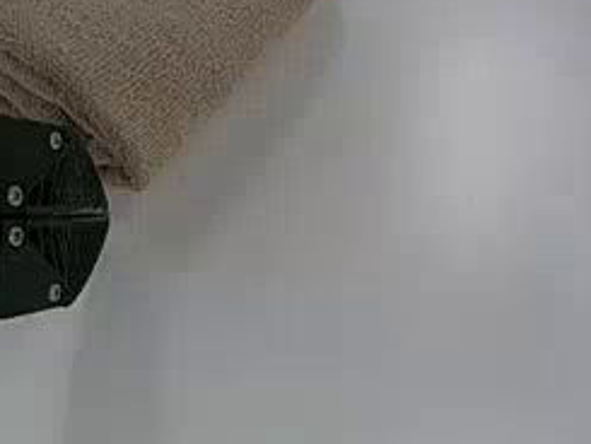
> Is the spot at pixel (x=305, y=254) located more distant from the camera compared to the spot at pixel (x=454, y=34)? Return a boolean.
False
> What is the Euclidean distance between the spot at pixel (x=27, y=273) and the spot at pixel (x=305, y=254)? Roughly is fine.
The distance separating the spot at pixel (x=27, y=273) and the spot at pixel (x=305, y=254) is roughly 12 cm.
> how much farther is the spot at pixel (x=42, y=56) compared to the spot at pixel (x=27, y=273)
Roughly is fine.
Taking the spot at pixel (x=27, y=273) as the reference, the spot at pixel (x=42, y=56) is farther away by 4 cm.
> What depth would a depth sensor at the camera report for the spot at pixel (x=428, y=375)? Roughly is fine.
The spot at pixel (x=428, y=375) appears at a camera distance of 23 cm.
